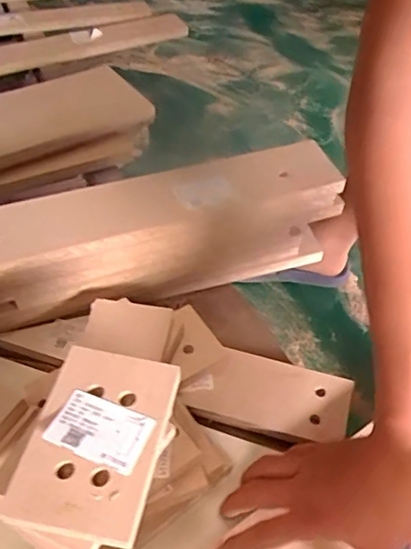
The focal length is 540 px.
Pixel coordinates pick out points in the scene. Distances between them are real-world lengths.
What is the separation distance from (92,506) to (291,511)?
157mm

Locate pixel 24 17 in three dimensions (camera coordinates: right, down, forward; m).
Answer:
(-0.351, -0.503, 1.107)

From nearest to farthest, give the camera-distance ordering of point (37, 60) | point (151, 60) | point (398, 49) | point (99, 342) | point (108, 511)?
point (398, 49)
point (108, 511)
point (99, 342)
point (37, 60)
point (151, 60)

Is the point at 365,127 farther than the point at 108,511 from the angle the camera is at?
No

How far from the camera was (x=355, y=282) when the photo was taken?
3.384 ft

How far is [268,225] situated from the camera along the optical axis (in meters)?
0.614

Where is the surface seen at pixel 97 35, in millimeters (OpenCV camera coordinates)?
(-203, -452, 1057)

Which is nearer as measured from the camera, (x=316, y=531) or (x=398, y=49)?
(x=398, y=49)

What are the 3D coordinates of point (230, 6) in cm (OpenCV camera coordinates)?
(8.7, -88.6, 182.0)

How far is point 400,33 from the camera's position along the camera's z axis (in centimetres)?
25.2

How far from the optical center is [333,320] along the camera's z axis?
107.8cm

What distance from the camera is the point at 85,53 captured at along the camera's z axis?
1.038 meters

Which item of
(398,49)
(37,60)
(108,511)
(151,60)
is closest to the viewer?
(398,49)

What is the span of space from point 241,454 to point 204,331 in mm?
135

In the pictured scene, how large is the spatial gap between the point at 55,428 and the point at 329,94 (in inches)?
51.35

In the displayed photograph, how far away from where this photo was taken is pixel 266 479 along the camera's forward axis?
43.5cm

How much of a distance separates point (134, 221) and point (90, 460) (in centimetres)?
26.6

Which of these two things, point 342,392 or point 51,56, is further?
point 51,56

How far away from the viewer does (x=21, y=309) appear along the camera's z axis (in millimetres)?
561

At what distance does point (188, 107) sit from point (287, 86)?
1.022 ft

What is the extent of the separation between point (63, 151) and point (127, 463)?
0.588 meters

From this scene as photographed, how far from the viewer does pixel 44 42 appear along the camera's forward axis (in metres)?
1.053

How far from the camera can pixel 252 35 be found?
5.454 ft
